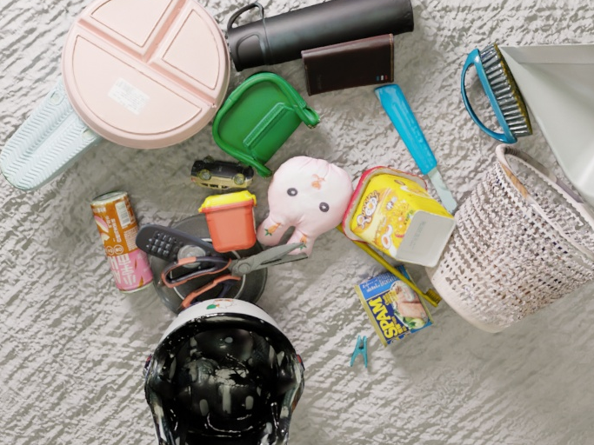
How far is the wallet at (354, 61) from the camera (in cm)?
108.3
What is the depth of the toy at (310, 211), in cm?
115.8
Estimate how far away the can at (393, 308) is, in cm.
119.1
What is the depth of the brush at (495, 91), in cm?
109.5
